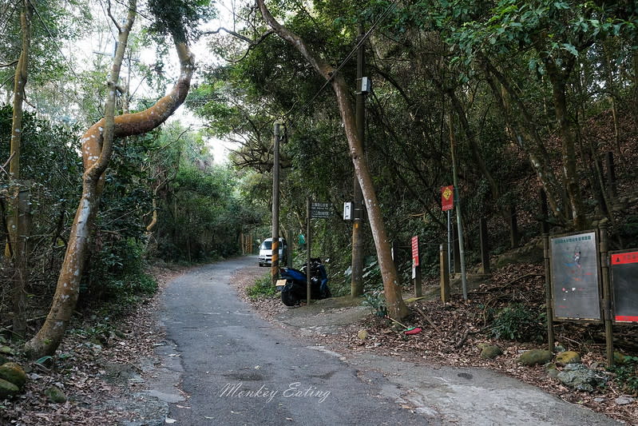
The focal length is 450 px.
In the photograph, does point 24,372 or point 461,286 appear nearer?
point 24,372

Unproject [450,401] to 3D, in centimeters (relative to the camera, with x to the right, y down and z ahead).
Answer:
(157, 224, 534)

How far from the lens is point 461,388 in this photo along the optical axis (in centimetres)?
584

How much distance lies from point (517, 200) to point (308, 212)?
586 cm

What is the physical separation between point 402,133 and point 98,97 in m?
12.1

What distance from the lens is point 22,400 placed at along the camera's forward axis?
4.50m

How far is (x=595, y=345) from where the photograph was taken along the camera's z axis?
7082mm

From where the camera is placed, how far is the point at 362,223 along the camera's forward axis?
11742 millimetres

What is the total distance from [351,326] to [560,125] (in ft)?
18.9

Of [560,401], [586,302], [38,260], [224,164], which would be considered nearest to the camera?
[560,401]

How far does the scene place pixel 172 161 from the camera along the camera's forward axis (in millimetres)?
26203

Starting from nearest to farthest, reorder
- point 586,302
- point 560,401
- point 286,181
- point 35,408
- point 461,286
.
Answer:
point 35,408 → point 560,401 → point 586,302 → point 461,286 → point 286,181

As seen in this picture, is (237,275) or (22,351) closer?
(22,351)

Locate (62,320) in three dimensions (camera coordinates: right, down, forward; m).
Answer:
(-3.37, 1.41, 5.91)

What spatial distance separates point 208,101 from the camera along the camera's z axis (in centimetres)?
2152

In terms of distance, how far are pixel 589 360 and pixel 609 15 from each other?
498 cm

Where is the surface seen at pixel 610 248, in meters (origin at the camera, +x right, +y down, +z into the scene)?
(5.90, 0.71, 9.10)

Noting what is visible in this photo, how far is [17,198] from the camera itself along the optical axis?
21.2 ft

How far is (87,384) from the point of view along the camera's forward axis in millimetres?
5551

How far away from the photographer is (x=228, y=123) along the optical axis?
21.6 meters

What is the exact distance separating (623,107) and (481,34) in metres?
10.4

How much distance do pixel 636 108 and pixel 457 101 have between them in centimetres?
403
